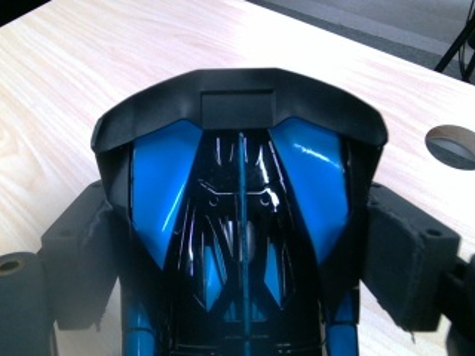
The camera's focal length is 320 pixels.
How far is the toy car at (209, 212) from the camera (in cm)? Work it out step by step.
Actual span ≈ 5.9 cm
Edge pixels: (112, 212), (365, 212)
Span in the image = 365 − 112 = 253 px
Distance from the camera = focal length × actual span ÷ span in the image = 320 × 5.9 ÷ 253 = 7.5 cm
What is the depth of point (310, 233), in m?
0.073
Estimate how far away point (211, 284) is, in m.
0.076
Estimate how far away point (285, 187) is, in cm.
7.3
